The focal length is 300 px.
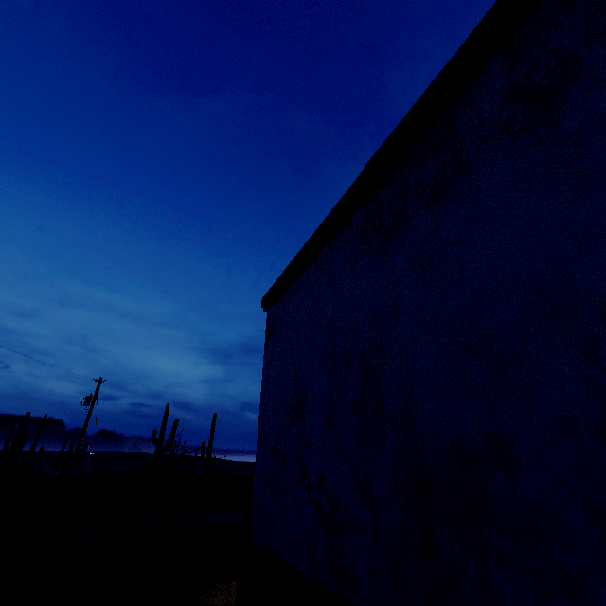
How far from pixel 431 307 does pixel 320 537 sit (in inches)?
81.4

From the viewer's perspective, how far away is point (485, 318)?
1.62 metres

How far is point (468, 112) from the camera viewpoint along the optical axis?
2.06 meters

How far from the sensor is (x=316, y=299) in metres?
3.55

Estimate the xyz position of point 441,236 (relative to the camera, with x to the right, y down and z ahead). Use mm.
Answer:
(926, -446, 2023)

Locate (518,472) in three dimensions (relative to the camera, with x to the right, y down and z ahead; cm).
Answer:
(94, 74, 132)

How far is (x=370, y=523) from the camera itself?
202cm

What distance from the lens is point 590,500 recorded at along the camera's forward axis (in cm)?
110

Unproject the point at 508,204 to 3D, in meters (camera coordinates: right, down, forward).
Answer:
(1.11, -0.53, 1.64)

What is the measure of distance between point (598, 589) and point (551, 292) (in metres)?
1.08

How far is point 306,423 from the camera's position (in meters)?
3.11

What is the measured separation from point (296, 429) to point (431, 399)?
1.85 meters

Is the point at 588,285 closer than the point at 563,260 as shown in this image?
Yes

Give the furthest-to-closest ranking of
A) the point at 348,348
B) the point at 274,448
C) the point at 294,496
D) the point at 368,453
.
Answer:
the point at 274,448 → the point at 294,496 → the point at 348,348 → the point at 368,453

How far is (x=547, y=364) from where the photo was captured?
1.31m

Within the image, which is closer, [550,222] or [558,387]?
[558,387]

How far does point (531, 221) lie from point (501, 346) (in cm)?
64

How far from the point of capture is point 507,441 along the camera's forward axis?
1.39 meters

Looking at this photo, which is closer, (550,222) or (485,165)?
(550,222)

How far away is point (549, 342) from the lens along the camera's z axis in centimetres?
132

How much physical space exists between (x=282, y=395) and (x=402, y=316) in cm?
218

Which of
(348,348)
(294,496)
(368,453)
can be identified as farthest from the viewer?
(294,496)

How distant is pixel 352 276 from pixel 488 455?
184 cm
